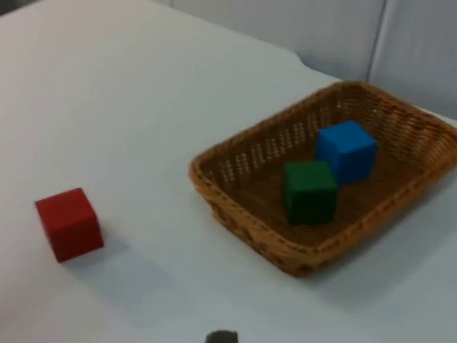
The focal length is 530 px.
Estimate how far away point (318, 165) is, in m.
0.572
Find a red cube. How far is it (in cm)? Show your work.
Pixel: (68, 214)
Edges: (59, 194), (81, 253)
Size in pixels = √((81 - 59)² + (253 - 194)²) = 63 px
Real size ≈ 6.6 cm
Depth = focal length · real size / size in pixels = 530 · 6.6 / 63 = 55.5 cm
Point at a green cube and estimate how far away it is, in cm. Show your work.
Pixel: (310, 188)
Edges: (310, 161), (310, 223)
Size in pixels = 223 - 161 = 62 px
Real size ≈ 6.7 cm
Depth = focal length · real size / size in pixels = 530 · 6.7 / 62 = 57.3 cm
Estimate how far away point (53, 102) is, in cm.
76.0
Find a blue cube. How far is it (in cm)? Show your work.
Pixel: (347, 147)
Edges: (338, 124), (354, 181)
Size in pixels = √((354 - 338)² + (181 - 124)²) = 59 px
Real size ≈ 7.0 cm
Depth = focal length · real size / size in pixels = 530 · 7.0 / 59 = 62.9 cm
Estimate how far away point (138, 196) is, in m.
0.626
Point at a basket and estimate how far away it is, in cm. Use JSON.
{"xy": [237, 174], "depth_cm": 61.4}
